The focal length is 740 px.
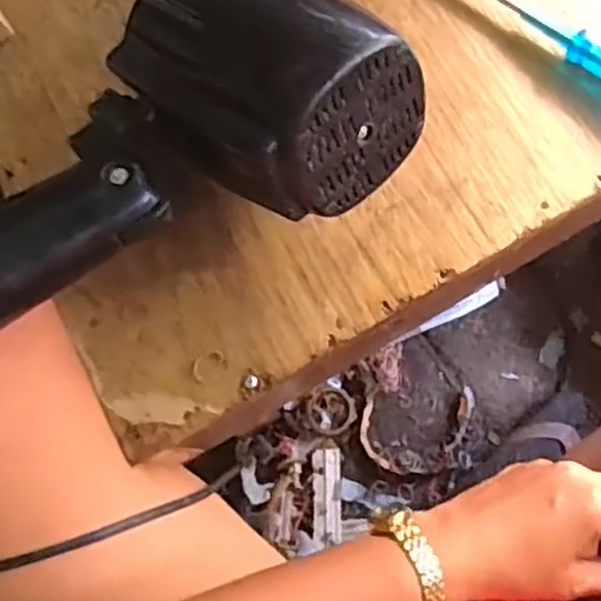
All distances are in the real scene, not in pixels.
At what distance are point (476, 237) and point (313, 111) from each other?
0.529 feet

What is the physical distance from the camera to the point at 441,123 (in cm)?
46.3

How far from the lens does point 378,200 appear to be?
1.500ft

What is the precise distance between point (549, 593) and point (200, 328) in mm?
247

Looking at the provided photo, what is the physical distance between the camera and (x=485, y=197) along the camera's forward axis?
451 millimetres

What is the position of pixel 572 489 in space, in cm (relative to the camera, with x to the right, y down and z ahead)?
(15.3, 10.5, 41.3)

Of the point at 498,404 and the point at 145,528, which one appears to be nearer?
the point at 145,528

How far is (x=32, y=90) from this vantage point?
500 millimetres

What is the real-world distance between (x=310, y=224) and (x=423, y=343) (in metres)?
0.343

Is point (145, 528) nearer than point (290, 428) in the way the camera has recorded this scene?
Yes

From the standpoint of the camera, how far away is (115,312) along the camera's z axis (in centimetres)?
46.2

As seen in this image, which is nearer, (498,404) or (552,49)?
(552,49)

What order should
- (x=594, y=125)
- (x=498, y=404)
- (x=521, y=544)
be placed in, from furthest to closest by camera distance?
(x=498, y=404), (x=594, y=125), (x=521, y=544)

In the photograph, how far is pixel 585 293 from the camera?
29.35 inches

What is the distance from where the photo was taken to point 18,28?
1.667 ft

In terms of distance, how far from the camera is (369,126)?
14.29 inches

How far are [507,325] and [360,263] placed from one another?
357 mm

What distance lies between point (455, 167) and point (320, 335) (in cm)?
13.7

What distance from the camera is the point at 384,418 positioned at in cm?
75.2

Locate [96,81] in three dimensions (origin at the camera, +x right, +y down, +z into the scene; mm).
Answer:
(-138, -151, 503)

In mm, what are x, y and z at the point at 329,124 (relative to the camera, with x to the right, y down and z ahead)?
(14, -84, 342)

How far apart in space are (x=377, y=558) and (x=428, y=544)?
0.103 feet

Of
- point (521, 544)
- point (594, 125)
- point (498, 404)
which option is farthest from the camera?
point (498, 404)
